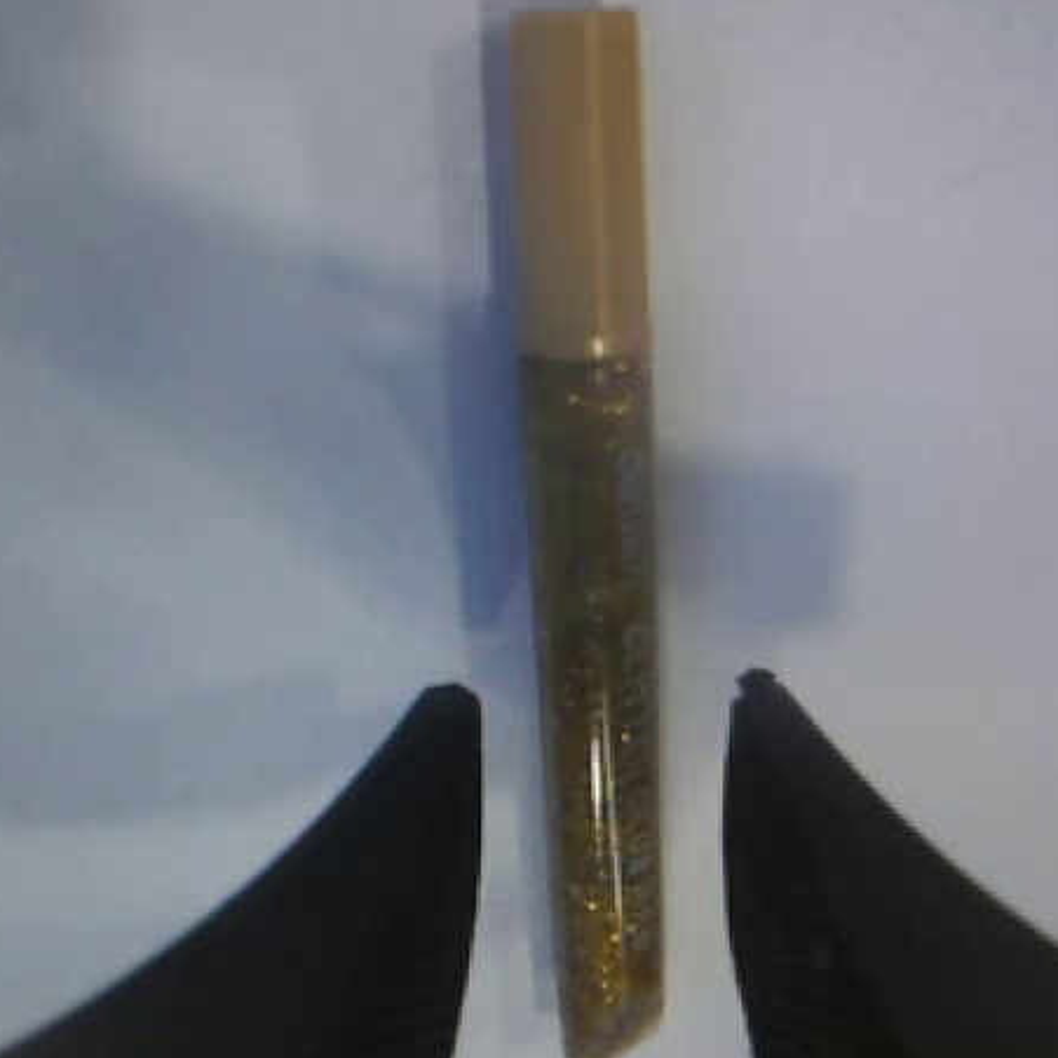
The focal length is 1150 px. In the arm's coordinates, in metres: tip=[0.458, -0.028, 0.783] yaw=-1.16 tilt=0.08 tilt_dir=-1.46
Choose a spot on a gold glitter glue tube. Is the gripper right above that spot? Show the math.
Gold glitter glue tube: pixel (585, 477)
Spot straight below the gripper: (598, 702)
Error right in the picture ≈ -0.001 m
Error up in the picture ≈ 0.027 m
Picture right, in the arm's axes = (cos(yaw), sin(yaw)) = (cos(-1.16), sin(-1.16)) = (0.399, -0.917)
Picture up, in the arm's axes = (-sin(yaw), cos(yaw)) = (0.917, 0.399)
Move = error right * picture right + error up * picture up = -0.001 * (0.399, -0.917) + 0.027 * (0.917, 0.399) = (0.024, 0.012) m
New position = tip + move = (0.458, -0.028) + (0.024, 0.012) = (0.482, -0.016) m
Distance to move = sqrt(0.024^2 + 0.012^2) = 0.027 m
Lined up (within 0.02 m)? 0.027 >= 0.02, so no
